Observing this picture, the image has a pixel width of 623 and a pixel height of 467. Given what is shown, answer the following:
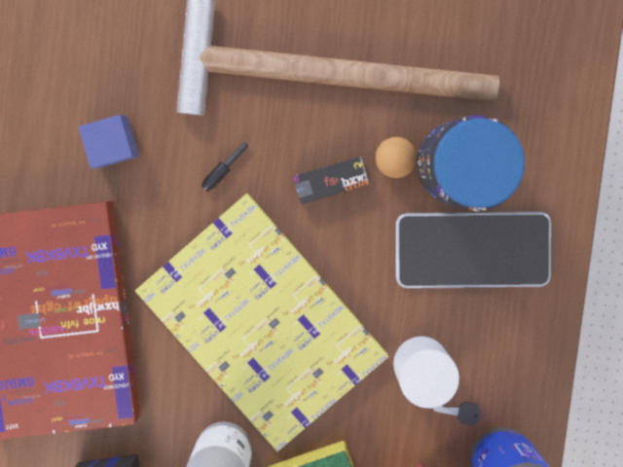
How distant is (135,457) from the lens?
0.998 meters

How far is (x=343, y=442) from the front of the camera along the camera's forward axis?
100.3cm

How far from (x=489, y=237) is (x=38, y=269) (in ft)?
1.449

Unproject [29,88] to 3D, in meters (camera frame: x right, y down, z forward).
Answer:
(-0.279, -0.144, 0.985)

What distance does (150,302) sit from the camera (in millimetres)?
983

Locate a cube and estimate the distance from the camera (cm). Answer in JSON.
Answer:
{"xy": [108, 141], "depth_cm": 94.7}

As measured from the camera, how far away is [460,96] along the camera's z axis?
968 mm

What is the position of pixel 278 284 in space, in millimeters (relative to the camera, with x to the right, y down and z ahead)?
(-32, 50, 982)

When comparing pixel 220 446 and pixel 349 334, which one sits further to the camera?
pixel 349 334

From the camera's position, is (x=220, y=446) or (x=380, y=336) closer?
(x=220, y=446)

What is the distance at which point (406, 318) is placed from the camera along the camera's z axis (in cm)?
100.0

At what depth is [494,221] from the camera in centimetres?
98.5

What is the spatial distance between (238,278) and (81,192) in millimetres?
179

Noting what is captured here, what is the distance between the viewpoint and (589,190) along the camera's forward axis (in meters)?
0.991

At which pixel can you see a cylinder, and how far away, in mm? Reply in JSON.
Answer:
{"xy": [425, 372], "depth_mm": 933}

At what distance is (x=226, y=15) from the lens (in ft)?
3.212

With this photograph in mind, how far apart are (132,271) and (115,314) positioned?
0.053 meters

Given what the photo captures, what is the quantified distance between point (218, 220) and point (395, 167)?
0.593ft
